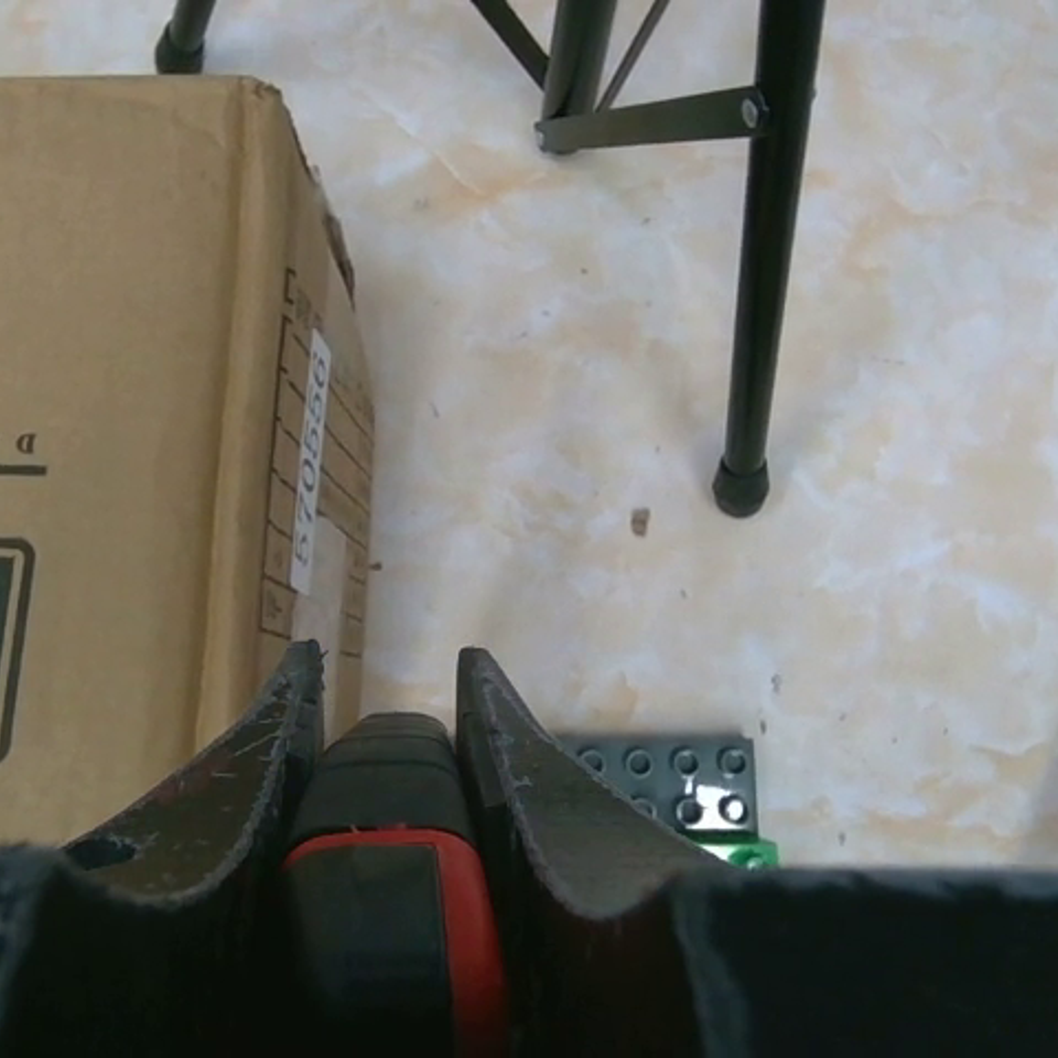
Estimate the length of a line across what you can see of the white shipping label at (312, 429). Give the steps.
Physical span ~ 6.8 cm
Opposite edges: (300, 593), (320, 332)
Span in pixels = sqrt((320 - 300)**2 + (593 - 332)**2) = 262 px
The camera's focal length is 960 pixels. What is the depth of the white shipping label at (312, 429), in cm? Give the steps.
Depth = focal length * physical span / span in pixels = 960 * 6.8 / 262 = 24.9 cm
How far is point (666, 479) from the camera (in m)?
0.350
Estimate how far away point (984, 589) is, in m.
0.340
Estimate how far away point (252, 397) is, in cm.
21.1
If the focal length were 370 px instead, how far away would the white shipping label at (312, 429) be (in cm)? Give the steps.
Depth = focal length * physical span / span in pixels = 370 * 6.8 / 262 = 9.6 cm
